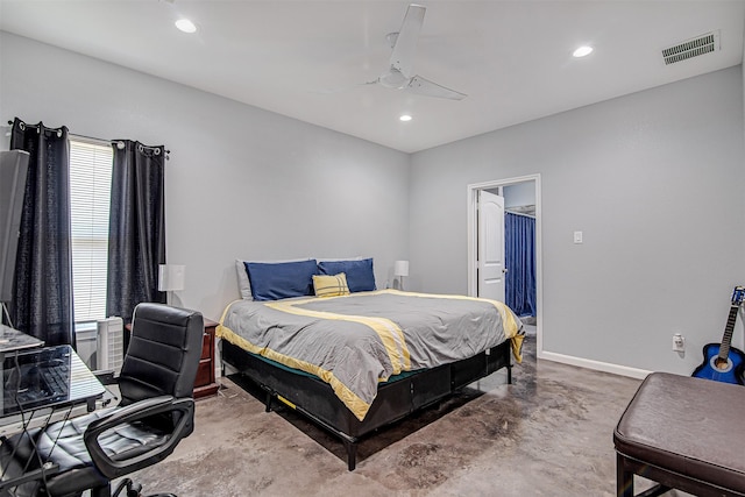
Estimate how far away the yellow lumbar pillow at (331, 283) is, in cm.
398.8
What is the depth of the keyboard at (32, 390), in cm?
136.5
